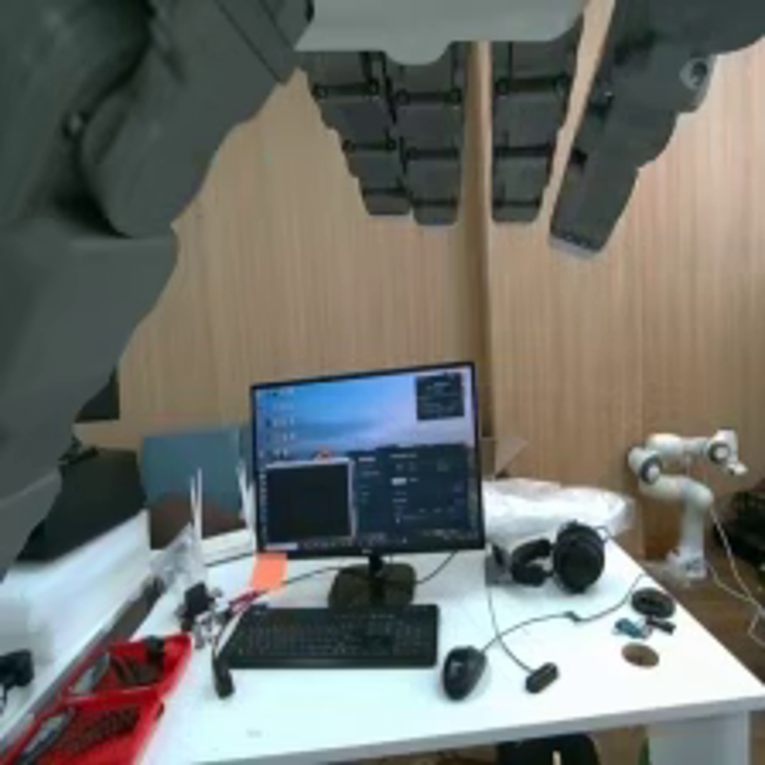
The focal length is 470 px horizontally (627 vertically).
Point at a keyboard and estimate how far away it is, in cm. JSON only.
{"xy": [264, 640], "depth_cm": 97.1}
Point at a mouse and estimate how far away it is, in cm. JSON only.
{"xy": [462, 667], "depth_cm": 80.7}
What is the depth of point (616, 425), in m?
2.657
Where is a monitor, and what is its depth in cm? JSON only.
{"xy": [377, 466], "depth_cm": 110.5}
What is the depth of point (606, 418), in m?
2.647
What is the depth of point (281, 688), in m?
0.862
